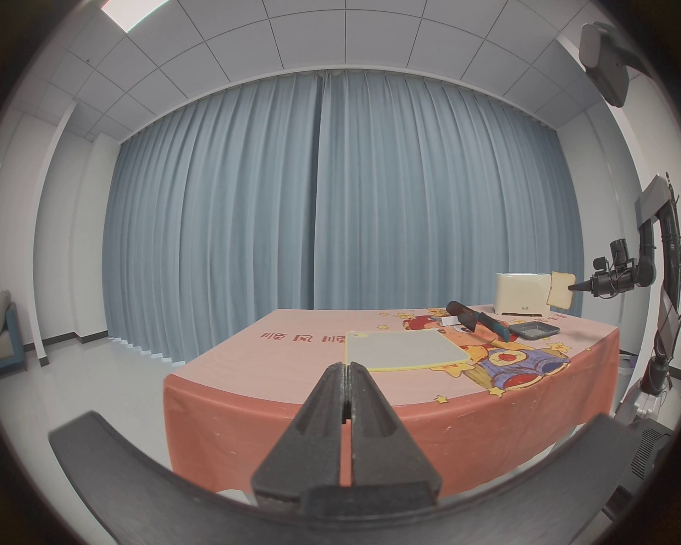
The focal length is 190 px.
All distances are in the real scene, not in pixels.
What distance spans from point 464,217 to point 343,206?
947 millimetres

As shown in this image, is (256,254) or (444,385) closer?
(444,385)

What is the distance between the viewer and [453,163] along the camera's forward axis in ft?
4.051

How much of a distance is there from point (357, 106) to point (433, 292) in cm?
165.0

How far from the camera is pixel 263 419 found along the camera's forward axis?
0.178 meters

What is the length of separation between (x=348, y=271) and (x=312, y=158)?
2.901 feet

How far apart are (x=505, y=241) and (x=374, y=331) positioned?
5.189 feet

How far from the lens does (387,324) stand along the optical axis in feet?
1.867

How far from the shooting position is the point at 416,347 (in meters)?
0.374

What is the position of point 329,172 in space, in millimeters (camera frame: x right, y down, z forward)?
(-75, -715, 1246)

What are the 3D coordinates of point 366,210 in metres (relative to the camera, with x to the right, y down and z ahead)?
(0.183, -0.424, 1.257)

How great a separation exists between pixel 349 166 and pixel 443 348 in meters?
1.304

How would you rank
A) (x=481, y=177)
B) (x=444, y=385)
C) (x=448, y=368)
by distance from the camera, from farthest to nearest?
(x=481, y=177) > (x=448, y=368) > (x=444, y=385)

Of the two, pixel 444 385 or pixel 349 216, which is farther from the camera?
pixel 349 216

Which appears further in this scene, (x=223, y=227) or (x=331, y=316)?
(x=223, y=227)

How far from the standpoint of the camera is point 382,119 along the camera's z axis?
1243mm

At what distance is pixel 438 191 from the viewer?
1.248 meters

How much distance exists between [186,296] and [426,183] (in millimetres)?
2154

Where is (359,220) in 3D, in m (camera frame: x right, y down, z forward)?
(0.136, -0.354, 1.269)

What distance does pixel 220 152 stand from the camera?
4.156 ft

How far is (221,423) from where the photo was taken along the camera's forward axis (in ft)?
0.582

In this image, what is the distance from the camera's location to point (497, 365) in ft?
0.836

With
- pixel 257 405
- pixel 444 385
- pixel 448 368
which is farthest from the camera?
pixel 448 368
